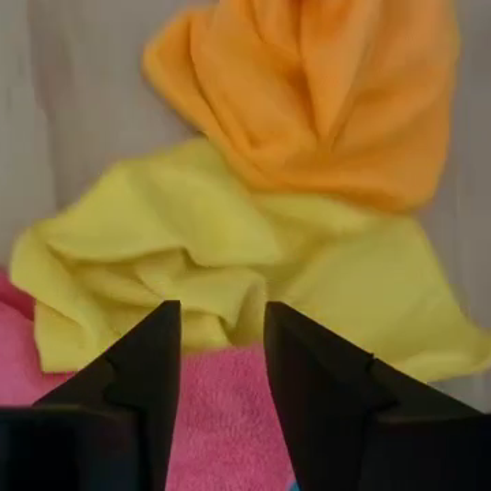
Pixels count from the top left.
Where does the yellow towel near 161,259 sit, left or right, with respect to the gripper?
left
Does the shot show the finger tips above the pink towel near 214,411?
yes
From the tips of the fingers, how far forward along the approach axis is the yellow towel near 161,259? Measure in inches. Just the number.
5.8
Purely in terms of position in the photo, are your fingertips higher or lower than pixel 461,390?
higher
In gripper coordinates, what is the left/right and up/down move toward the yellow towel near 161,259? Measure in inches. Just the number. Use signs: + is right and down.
(-1.1, 1.5)
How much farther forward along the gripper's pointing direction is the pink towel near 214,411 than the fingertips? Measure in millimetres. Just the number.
85
